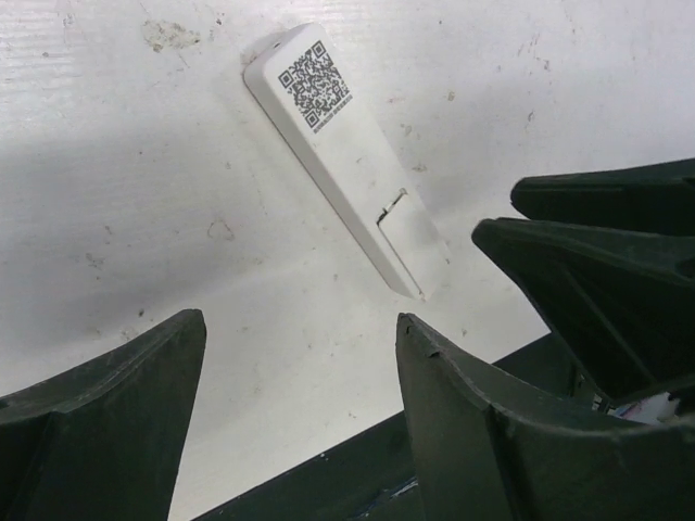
Ignoring sideways offset, the QR sticker @ (313, 84) is ahead of the fingertips along the approach axis by 0.100 metres.
The left/right gap between the gripper fingers and the QR sticker @ (313, 84) measures 0.003 metres right.
